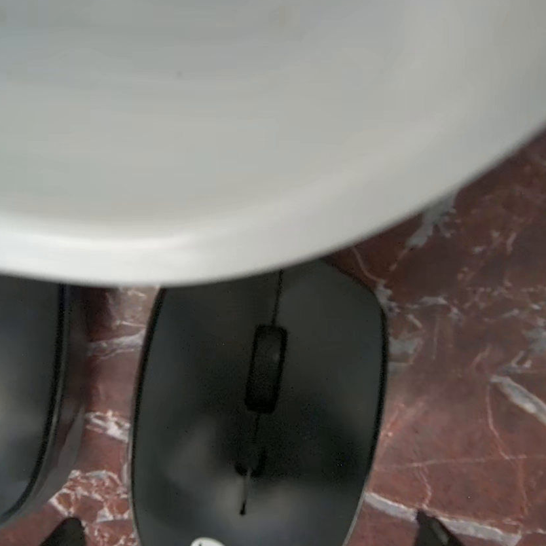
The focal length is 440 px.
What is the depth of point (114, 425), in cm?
13.2
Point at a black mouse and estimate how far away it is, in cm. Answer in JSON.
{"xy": [260, 396], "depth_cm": 9.5}
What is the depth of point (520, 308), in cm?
10.9
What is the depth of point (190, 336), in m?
0.10
